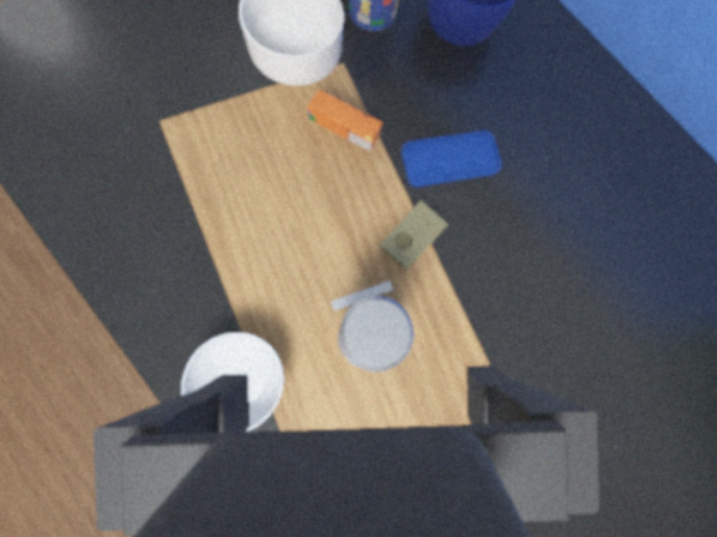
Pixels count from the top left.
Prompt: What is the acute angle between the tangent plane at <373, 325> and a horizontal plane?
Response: 0 degrees.

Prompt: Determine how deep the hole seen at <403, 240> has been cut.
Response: 1 cm.

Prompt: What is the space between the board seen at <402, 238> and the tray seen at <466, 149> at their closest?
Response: 2 cm.

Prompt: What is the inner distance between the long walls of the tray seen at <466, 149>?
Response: 6 cm.

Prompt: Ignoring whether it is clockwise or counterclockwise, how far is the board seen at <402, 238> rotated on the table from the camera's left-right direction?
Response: 48 degrees.

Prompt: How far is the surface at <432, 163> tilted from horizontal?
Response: 0 degrees.

